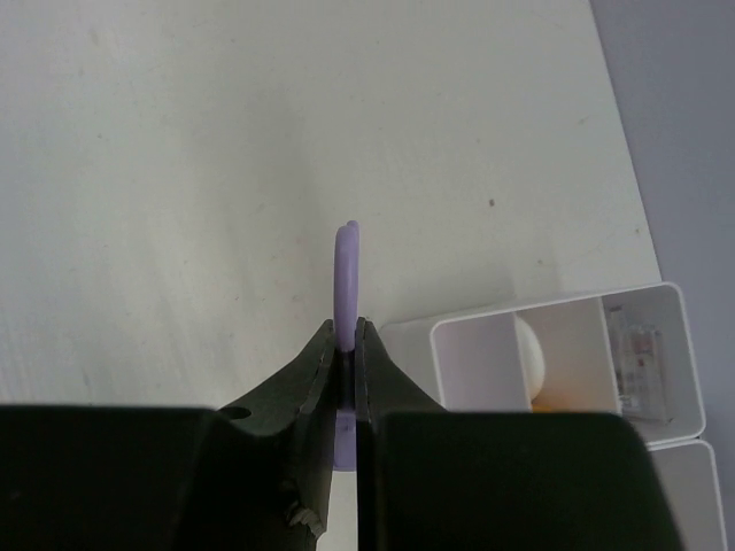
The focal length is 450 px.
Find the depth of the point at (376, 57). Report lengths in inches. I'd say 13.9 inches.
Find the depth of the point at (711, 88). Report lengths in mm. Somewhere near 417 millimeters.
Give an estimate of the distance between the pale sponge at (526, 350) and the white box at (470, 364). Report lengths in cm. It's about 4.7 centimeters.
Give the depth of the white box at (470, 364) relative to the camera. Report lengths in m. 0.312 meters.
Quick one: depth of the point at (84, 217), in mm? It's about 252 millimeters away.
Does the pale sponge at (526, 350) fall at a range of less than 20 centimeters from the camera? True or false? false
